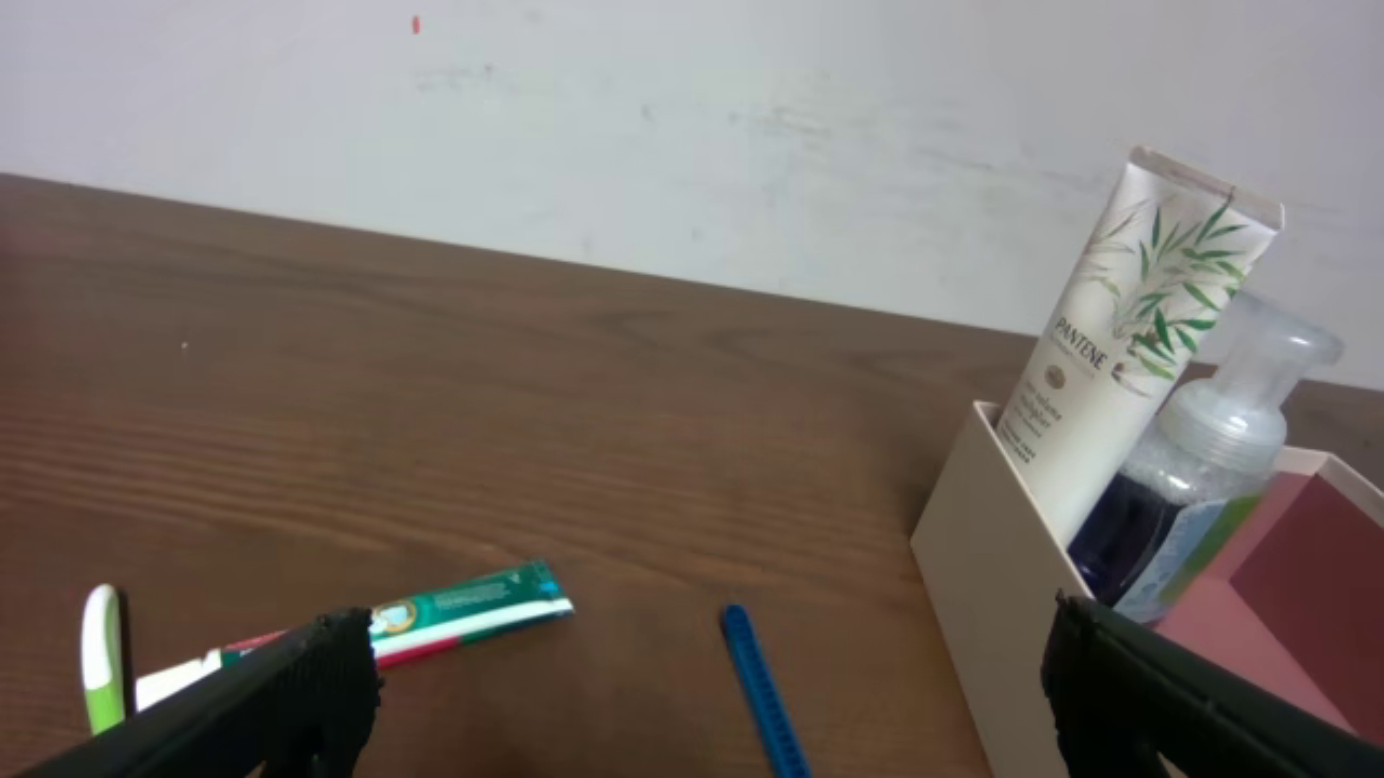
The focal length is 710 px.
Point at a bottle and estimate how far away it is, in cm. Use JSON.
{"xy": [1179, 498], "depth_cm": 28.0}
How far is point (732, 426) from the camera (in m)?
0.43
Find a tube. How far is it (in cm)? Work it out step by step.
Location: (1183, 230)
Edge pixels: (1018, 470), (1214, 178)
Span in pixels = √((1214 − 1018)² + (470 − 178)²) = 352 px
Physical span ≈ 12.5 cm
Depth = focal length × physical span / span in pixels = 710 × 12.5 / 352 = 25.2 cm
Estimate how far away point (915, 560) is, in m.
0.36
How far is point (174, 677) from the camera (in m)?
0.23
